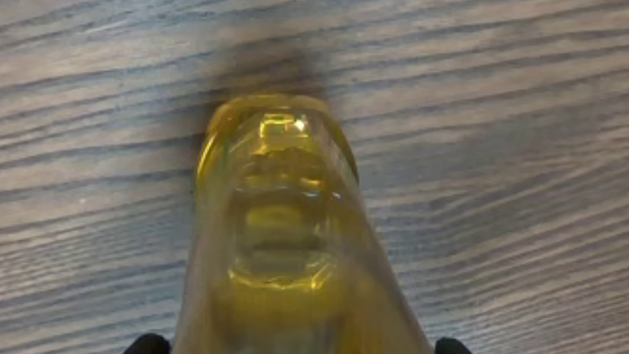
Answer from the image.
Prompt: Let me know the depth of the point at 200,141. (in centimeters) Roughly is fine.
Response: 18 centimeters

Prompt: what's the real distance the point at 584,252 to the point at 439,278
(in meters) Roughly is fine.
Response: 0.05 meters

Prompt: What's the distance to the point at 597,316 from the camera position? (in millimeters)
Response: 213 millimeters

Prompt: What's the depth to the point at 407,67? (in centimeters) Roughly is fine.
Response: 19 centimeters

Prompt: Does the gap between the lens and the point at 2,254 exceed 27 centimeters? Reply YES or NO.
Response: NO

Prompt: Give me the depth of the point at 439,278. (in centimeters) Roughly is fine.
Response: 20 centimeters

